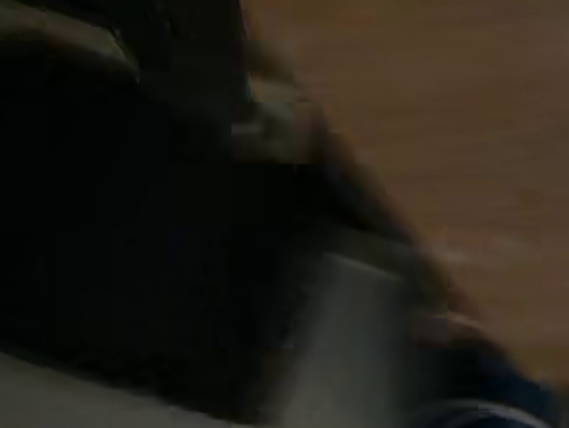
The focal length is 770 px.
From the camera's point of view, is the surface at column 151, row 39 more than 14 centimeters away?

No

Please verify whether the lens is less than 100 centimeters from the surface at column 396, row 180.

Yes

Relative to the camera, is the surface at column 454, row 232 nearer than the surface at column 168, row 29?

No

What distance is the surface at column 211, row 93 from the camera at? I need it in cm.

9

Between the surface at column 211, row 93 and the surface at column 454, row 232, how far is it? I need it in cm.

38

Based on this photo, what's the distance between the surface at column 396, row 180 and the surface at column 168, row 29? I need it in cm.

34

